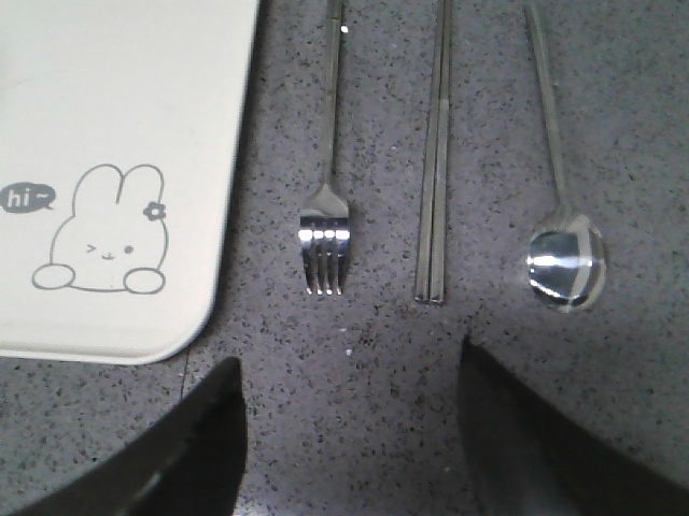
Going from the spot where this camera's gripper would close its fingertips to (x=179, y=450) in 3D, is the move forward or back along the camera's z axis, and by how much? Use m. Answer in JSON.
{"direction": "back", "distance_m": 0.039}

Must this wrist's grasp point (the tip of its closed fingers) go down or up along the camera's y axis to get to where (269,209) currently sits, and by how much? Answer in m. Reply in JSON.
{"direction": "up", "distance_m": 0.051}

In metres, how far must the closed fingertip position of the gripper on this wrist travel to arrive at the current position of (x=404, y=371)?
0.132

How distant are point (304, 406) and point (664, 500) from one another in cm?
19.2

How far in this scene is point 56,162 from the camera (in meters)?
0.291

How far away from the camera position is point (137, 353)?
0.797ft

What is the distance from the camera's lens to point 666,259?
255 mm

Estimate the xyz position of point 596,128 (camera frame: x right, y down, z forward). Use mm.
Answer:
(135, -62, 282)

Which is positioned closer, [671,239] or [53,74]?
[671,239]

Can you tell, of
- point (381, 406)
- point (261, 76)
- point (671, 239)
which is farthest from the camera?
point (261, 76)

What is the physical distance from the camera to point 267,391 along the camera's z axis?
0.797ft

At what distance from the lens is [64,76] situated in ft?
1.023

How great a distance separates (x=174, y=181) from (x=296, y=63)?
98mm

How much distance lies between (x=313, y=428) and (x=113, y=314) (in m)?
0.111

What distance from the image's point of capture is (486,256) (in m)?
0.261

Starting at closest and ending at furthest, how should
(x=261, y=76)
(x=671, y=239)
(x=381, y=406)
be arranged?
1. (x=381, y=406)
2. (x=671, y=239)
3. (x=261, y=76)

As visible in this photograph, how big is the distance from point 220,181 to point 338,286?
8.5 centimetres

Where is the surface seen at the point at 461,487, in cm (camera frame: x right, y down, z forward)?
(5.1, 10.2, 22.5)

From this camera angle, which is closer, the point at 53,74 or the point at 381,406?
the point at 381,406

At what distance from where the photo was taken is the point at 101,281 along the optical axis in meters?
0.265

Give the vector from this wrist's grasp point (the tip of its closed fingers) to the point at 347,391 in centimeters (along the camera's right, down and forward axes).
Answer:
(0.0, 3.5, 12.5)

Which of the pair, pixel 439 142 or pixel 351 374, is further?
pixel 439 142

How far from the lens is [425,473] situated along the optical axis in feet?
0.747

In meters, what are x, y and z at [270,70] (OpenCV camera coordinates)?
(-0.041, -0.101, 0.307)

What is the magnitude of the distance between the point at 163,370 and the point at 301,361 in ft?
0.211

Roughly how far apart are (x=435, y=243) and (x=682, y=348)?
119 millimetres

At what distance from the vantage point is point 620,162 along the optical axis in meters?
0.274
